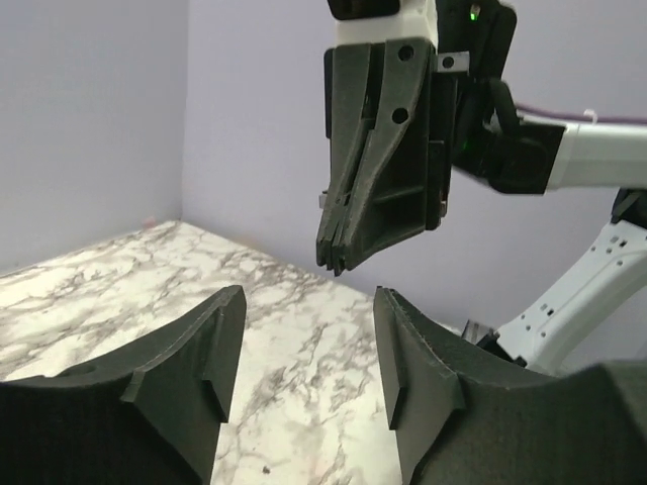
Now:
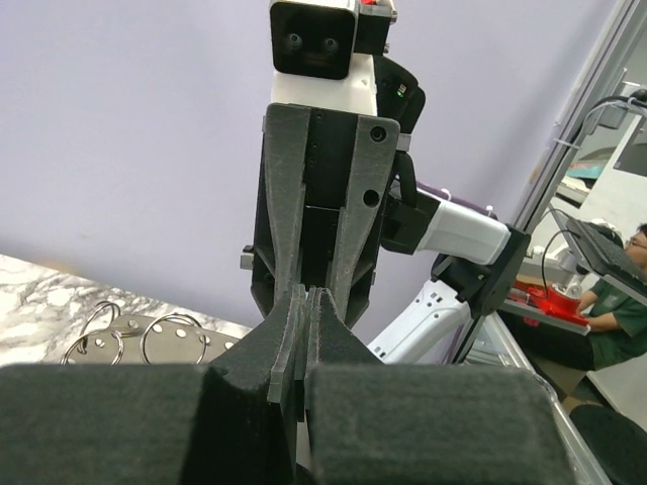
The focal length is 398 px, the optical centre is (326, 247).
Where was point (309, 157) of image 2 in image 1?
moved
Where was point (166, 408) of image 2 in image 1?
on the gripper
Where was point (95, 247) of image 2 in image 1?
[277, 228]
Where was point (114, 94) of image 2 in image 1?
[302, 92]
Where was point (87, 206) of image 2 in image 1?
[273, 192]
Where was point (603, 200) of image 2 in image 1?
out of view
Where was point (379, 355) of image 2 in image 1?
[557, 322]
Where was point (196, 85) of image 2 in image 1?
hidden
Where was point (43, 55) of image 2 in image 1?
[253, 67]
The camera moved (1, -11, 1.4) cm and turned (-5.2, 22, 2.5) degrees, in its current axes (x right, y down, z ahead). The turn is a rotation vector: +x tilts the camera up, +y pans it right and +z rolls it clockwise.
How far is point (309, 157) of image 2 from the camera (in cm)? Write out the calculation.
Match in image 1: it moved, so can't triangulate
Depth by eye ≈ 20.1 cm
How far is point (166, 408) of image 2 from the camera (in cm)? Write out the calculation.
Match in image 1: it moves with the camera, so can't triangulate
Depth by eye ≈ 3.3 cm
